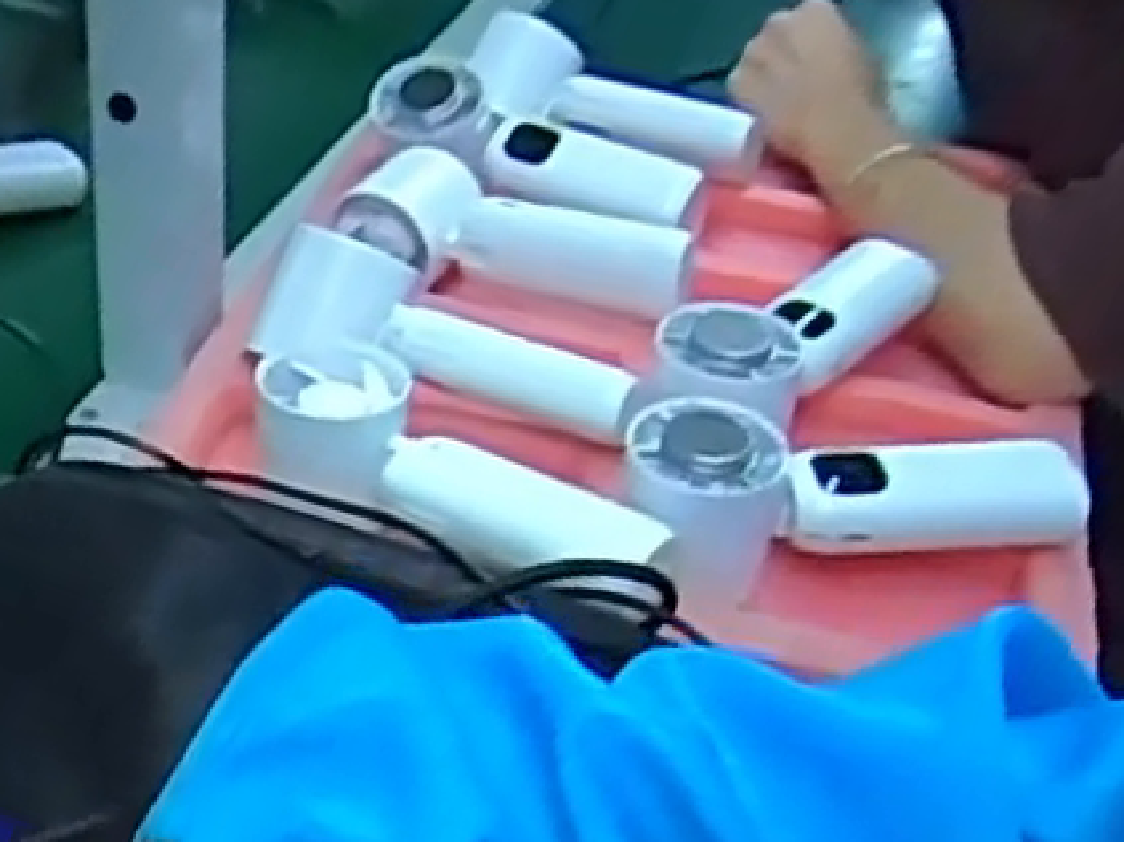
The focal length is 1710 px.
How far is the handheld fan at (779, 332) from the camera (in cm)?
67.2
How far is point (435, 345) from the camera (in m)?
0.61
